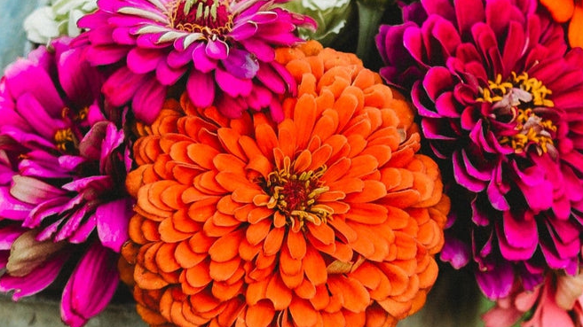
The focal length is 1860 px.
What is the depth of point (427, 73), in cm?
56.2
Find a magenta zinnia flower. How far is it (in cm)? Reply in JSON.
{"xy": [514, 129], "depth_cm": 55.8}
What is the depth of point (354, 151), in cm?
55.1
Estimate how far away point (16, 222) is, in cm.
56.6
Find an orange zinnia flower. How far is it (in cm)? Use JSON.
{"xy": [284, 223], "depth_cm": 54.7}
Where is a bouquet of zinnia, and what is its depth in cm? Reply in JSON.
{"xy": [316, 108], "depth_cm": 55.2}
